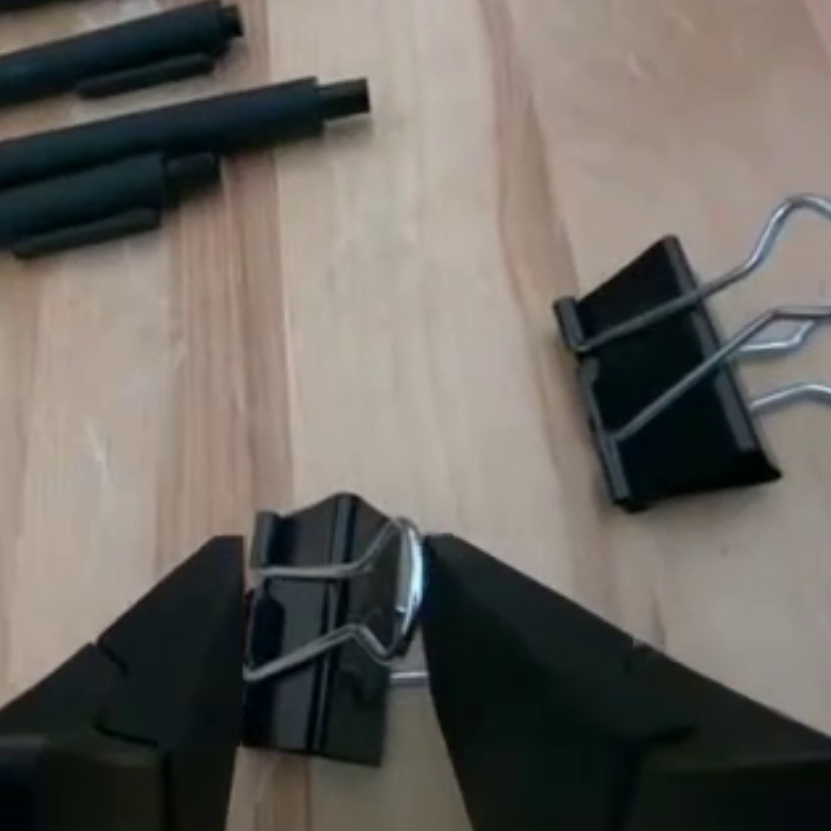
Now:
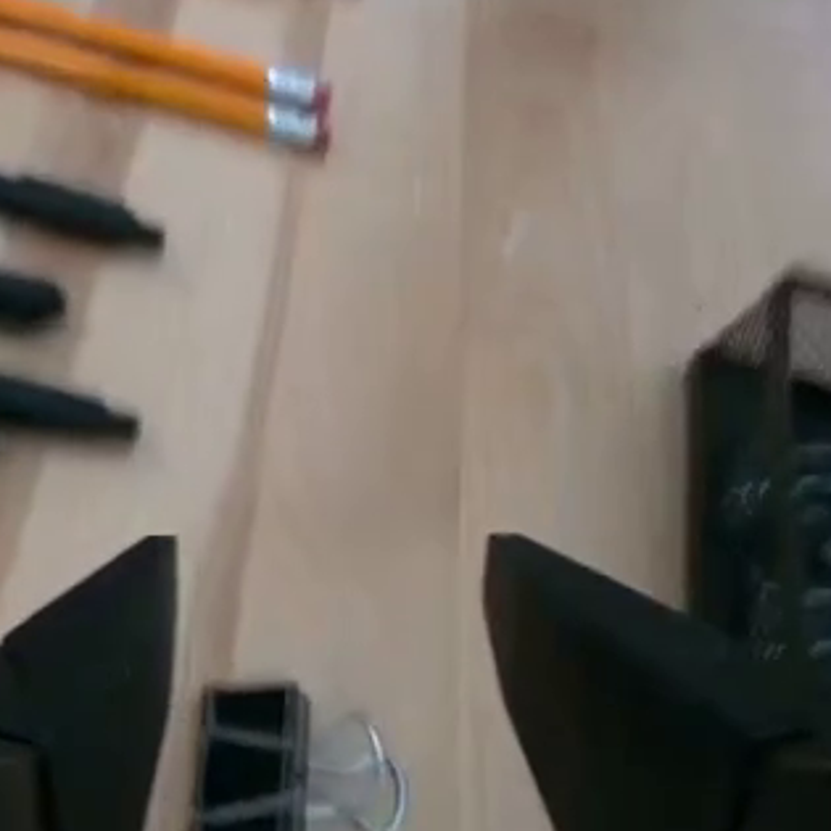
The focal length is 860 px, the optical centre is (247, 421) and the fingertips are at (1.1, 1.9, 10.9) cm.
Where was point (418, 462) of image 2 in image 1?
out of view
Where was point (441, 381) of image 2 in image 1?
out of view
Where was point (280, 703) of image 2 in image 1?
[664, 261]
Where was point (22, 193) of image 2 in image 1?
out of view
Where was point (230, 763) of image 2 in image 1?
[627, 367]
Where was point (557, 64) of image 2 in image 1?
out of view
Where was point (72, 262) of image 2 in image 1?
out of view
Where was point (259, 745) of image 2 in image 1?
[649, 321]
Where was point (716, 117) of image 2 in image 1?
out of view
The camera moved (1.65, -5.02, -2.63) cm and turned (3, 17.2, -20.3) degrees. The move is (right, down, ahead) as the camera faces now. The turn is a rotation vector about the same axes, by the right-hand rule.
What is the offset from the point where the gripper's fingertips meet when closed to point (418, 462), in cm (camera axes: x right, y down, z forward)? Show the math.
In image 1: out of view, so can't triangulate
Depth ≈ 19.8 cm
Right of the camera = (x - centre x) * depth / focal length = (418 - 247) * 19.8 / 860 = 3.9 cm
Down from the camera = (y - centre y) * depth / focal length = (462 - 421) * 19.8 / 860 = 0.9 cm
From the fingertips = (right, down, depth) - fingertips = (3.9, 0.9, 19.8) - (1.1, 1.9, 10.9) = (2.8, -1.0, 8.9) cm
Between the fingers? no
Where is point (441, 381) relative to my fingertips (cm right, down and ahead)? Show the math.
In image 1: out of view, so can't triangulate
Depth ≈ 21.1 cm
Right of the camera = (x - centre x) * depth / focal length = (441 - 247) * 21.1 / 860 = 4.8 cm
Down from the camera = (y - centre y) * depth / focal length = (381 - 421) * 21.1 / 860 = -1.0 cm
From the fingertips = (right, down, depth) - fingertips = (4.8, -1.0, 21.1) - (1.1, 1.9, 10.9) = (3.7, -2.9, 10.2) cm
Between the fingers? no
